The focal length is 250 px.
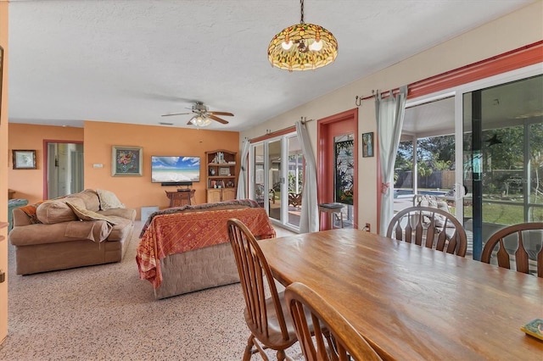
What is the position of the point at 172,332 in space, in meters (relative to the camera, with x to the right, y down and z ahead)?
(-0.74, 1.13, 1.83)

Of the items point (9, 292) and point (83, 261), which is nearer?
point (9, 292)

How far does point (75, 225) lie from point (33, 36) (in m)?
1.98

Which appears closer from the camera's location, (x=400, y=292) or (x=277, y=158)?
(x=400, y=292)

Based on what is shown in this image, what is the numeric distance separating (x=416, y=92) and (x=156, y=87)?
3518 mm

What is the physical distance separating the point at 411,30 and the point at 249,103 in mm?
2933

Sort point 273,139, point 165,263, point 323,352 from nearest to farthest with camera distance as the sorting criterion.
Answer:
1. point 323,352
2. point 165,263
3. point 273,139

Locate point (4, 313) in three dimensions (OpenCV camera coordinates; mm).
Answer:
(-1902, 947, 1748)

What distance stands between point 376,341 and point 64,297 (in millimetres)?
2883

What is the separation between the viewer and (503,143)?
2164 millimetres

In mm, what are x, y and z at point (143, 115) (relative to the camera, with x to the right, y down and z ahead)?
(-2852, -1450, 5477)

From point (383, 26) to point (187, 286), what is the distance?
3020 mm

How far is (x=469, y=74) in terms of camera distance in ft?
7.45

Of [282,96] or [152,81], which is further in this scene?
[282,96]

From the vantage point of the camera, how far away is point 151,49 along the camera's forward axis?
8.50ft

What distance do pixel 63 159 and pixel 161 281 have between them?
7.20 metres

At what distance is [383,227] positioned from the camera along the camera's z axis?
297 cm

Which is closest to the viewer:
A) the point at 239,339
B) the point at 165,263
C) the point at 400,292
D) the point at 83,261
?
the point at 400,292

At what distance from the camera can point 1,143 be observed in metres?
1.66

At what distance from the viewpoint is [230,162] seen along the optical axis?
292 inches

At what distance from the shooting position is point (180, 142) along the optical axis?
6.88m

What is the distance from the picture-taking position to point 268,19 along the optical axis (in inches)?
81.4

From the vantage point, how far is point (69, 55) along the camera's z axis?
271 centimetres
